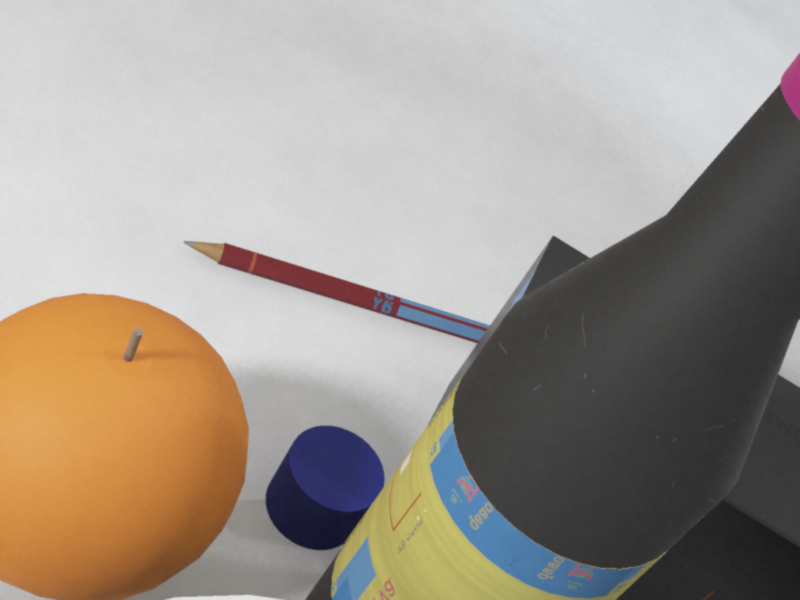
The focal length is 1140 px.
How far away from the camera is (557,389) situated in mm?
223

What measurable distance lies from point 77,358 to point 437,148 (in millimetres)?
286

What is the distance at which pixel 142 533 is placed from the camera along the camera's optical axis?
0.271 meters

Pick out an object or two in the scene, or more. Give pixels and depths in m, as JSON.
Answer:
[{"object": "pencil", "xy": [341, 290], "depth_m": 0.428}]

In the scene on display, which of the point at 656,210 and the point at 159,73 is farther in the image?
the point at 656,210

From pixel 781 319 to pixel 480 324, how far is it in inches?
9.46

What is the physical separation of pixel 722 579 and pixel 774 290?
16.3 centimetres

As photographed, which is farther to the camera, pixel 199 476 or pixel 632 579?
pixel 199 476

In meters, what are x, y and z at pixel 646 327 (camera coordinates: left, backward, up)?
(-0.046, -0.213, -0.005)

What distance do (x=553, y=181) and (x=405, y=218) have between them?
0.100m

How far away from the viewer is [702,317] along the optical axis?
0.208 m

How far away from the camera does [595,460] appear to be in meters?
0.221

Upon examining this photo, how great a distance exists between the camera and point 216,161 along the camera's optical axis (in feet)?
1.506

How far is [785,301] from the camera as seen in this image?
20.4 centimetres

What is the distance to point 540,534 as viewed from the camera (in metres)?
0.235

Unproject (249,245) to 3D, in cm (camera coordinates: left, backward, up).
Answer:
(5.7, -43.4, 2.1)

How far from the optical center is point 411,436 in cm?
40.2

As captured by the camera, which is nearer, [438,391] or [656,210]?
[438,391]
